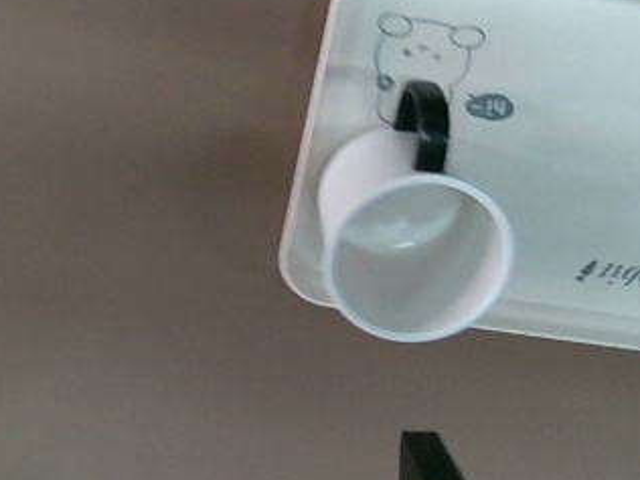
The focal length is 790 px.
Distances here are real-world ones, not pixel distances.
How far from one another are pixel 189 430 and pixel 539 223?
0.880 ft

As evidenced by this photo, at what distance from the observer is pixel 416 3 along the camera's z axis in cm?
42.6

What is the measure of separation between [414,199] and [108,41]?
0.662 ft

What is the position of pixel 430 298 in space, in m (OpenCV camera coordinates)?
(0.060, 0.032, 0.455)

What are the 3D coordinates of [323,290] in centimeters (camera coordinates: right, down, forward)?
(0.1, 3.1, 50.0)

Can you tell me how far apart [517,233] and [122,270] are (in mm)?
244

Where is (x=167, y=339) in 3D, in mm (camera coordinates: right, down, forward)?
(-100, 64, 512)

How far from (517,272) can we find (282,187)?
158mm

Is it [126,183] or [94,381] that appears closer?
[126,183]

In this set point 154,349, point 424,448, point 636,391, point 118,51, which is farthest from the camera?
point 636,391

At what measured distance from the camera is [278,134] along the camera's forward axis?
455mm

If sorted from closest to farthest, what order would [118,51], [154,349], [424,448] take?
[424,448] < [118,51] < [154,349]

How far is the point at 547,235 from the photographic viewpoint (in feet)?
1.644

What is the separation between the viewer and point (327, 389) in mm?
543

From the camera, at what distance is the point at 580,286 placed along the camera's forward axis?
520 millimetres

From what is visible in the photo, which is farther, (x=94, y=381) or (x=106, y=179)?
(x=94, y=381)

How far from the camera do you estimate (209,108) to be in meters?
0.443

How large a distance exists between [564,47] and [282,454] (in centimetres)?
32.5

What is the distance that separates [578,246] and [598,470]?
182 mm

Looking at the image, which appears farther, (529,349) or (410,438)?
(529,349)

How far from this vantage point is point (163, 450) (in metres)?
0.554

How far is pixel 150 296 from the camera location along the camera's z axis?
0.497 metres

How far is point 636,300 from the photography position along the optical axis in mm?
528
